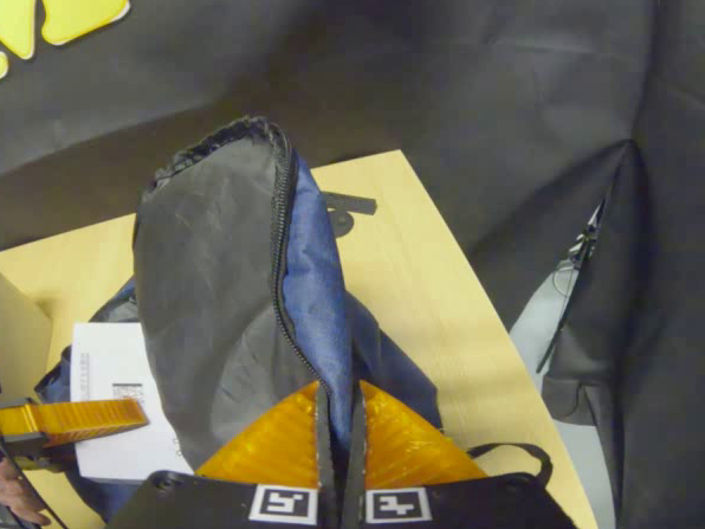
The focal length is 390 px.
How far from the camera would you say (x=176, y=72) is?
0.422 metres

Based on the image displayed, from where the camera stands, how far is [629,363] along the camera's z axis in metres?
0.737

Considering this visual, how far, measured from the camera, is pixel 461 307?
1.366ft

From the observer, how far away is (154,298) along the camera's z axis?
0.202 meters

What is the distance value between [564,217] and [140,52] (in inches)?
31.97

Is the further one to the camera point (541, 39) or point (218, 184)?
point (541, 39)

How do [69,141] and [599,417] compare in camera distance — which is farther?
[599,417]

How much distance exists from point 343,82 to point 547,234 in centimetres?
55.1

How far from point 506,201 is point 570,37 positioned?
35.5cm

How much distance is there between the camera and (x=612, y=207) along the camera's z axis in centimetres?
67.6

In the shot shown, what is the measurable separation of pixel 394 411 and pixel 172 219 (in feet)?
0.537

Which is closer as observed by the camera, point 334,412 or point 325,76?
point 334,412

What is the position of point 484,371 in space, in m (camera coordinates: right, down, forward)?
(0.131, 0.119, 0.358)

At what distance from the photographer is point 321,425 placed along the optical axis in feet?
0.346

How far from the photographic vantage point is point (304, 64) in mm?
448

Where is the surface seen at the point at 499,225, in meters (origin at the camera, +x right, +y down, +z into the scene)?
(0.289, -0.085, 0.723)

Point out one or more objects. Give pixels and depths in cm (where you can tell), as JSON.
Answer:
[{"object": "book", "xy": [111, 361]}, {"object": "worktop", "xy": [415, 285], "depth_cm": 44.7}]

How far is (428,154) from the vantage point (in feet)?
2.002
